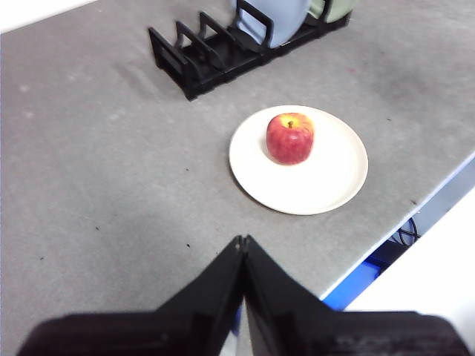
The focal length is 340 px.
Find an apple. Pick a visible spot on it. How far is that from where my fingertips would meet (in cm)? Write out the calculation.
Where the fingertips would meet: at (242, 246), depth ≈ 13.3 cm
Apple: at (289, 140), depth ≈ 46.9 cm
Ahead = object depth - fingertip depth = 46.9 - 13.3 = 33.6 cm
Right of the fingertips ≈ 6.5 cm
Down from the fingertips ≈ -8.0 cm
Total distance = √(ahead² + right² + down²) = √(33.6² + 6.5² + (-8.0)²) = 35.1 cm
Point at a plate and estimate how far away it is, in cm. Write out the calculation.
Location: (315, 185)
Opposite edges: (229, 160), (367, 160)
Size in pixels = 367 - 229 = 138 px
Actual size ≈ 20.3 cm
Distance = focal length · actual size / size in pixels = 340 · 20.3 / 138 = 50.0 cm
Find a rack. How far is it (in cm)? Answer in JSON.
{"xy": [217, 58], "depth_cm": 61.5}
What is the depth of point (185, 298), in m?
0.084
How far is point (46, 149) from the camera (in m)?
0.521
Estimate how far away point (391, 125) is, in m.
0.560
